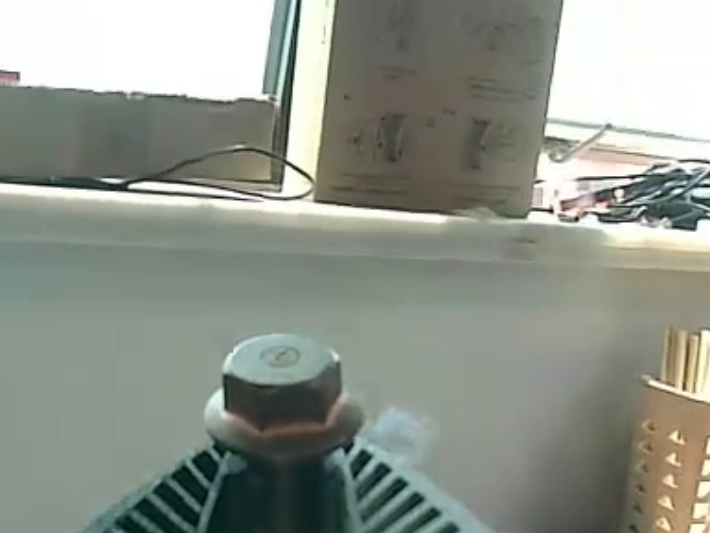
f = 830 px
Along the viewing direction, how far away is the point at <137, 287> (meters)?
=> 0.492 m.
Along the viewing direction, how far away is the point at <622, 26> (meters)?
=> 1.207 m.
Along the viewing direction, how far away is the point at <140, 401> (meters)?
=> 0.499 m.
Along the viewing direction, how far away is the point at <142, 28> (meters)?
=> 0.923 m.
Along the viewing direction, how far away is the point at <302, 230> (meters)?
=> 0.505 m.
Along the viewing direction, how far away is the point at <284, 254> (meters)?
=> 0.535 m.
